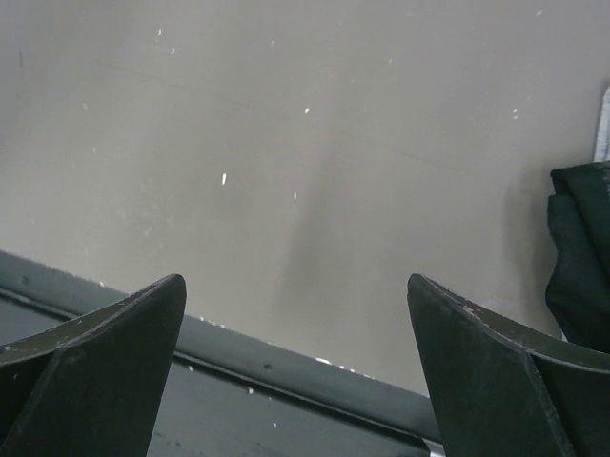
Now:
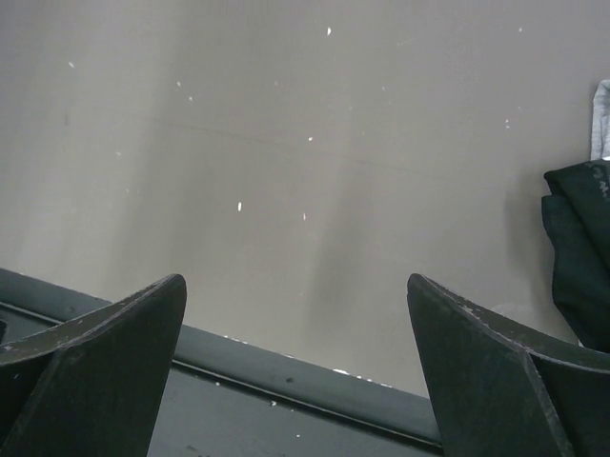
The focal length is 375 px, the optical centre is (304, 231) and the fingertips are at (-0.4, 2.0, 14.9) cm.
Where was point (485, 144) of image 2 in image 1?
[490, 134]
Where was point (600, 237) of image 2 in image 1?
[603, 241]
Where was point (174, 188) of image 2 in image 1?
[150, 151]
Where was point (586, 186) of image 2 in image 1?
[595, 188]
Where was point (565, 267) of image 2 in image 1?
[566, 269]
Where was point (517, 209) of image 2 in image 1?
[516, 206]
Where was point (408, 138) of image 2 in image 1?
[409, 119]
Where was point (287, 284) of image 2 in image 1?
[271, 266]
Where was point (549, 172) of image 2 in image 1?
[556, 170]
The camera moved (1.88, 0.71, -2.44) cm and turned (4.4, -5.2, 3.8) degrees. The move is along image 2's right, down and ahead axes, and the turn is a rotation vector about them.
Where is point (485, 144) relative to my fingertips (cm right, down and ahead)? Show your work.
In image 1: (490, 134)
Lens distortion: small
With the camera's turn undone = (490, 134) rotated by (-4.4, 5.2, -3.8) degrees = (524, 147)
Parallax in x = 524 - 485 = 39 px
Pixels from centre = 524 - 304 = 220 px
Depth = (focal length · move right - pixels from centre · move ahead) / parallax = (375 · 1.88 - 220 · (-2.44)) / 39 = (705 - (-536.8)) / 39 = 1241.8 / 39 = 31.8 cm
Right of the camera ≈ 15.5 cm
Down from the camera ≈ -7.5 cm
From the fingertips = (right, down, depth) - fingertips = (15.5, -7.5, 31.8) - (-0.4, 2.0, 14.9) = (15.9, -9.5, 16.9) cm
Between the fingers? no
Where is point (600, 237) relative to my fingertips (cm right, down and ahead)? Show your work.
In image 1: (603, 241)
Lens distortion: small
With the camera's turn undone = (603, 241) rotated by (-4.4, 5.2, -3.8) degrees = (665, 249)
Parallax in x = 665 - 600 = 65 px
Pixels from centre = 665 - 304 = 361 px
Depth = (focal length · move right - pixels from centre · move ahead) / parallax = (375 · 1.88 - 361 · (-2.44)) / 65 = (705 - (-880.84)) / 65 = 1585.84 / 65 = 24.4 cm
Right of the camera ≈ 19.6 cm
Down from the camera ≈ 0.4 cm
From the fingertips = (right, down, depth) - fingertips = (19.6, 0.4, 24.4) - (-0.4, 2.0, 14.9) = (20.0, -1.6, 9.5) cm
Between the fingers? no
